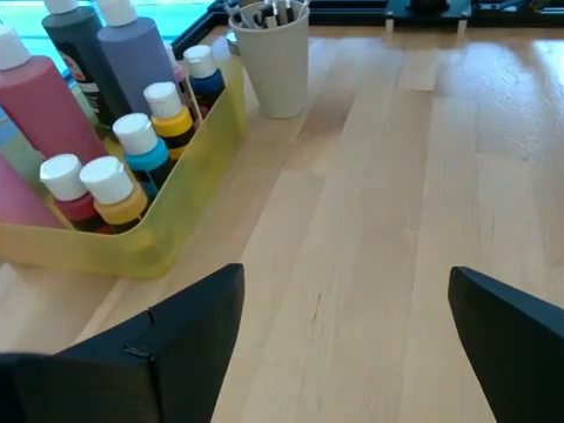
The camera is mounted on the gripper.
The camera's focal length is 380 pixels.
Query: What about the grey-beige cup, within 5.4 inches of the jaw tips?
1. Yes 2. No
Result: 2.
